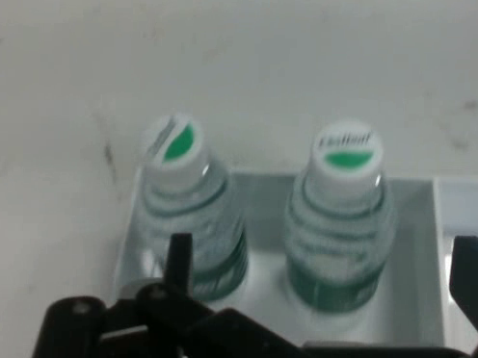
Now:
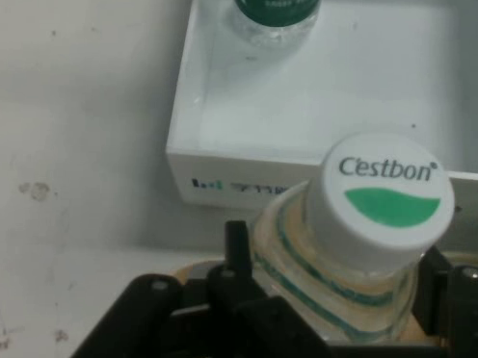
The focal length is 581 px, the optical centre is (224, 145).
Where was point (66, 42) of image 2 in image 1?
[5, 303]
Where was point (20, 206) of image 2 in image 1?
out of view
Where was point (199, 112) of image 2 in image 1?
out of view
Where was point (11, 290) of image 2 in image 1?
out of view
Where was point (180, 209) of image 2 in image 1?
out of view
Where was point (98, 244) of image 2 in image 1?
out of view
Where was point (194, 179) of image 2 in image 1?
out of view
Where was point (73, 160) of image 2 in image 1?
out of view
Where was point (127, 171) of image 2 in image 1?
out of view
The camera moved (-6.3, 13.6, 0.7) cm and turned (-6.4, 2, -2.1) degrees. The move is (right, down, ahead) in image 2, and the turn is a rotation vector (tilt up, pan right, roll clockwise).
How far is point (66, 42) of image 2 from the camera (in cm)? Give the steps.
In image 1: (5, 303)
Lens distortion: small
Corrected for the turn = (5, 303) rotated by (6.4, -2, 2.1) degrees = (-18, 228)
Shift in y = 228 − 42 = 186 px
Pixels from centre = 228 − 145 = 83 px
Depth = (focal length × move down − pixels from centre × move ahead) ÷ shift = (581 × 13.6 − 83 × 0.7) ÷ 186 = (7901.6 − 58.1) ÷ 186 = 7843.5 ÷ 186 = 42.2 cm
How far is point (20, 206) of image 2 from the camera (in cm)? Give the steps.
In image 1: out of view, so can't triangulate
Depth ≈ 37.2 cm
